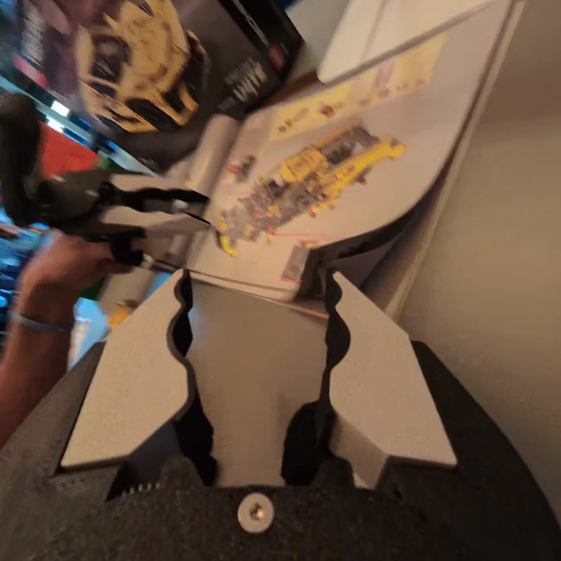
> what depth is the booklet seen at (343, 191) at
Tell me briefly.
I'd estimate 0.212 m.
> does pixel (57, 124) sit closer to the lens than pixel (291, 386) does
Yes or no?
No
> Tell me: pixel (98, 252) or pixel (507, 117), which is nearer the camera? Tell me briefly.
pixel (507, 117)
